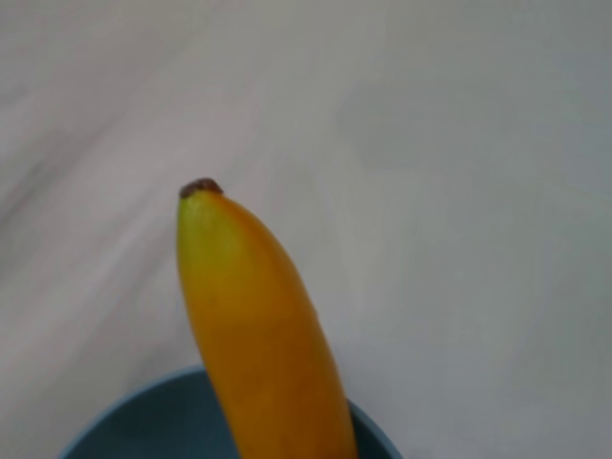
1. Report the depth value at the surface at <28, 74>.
around 427 millimetres
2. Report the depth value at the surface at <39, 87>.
around 417 millimetres
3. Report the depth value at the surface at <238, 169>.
around 349 millimetres
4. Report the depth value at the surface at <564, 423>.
around 244 millimetres
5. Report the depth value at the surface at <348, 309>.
around 289 millimetres
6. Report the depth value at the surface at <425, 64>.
around 362 millimetres
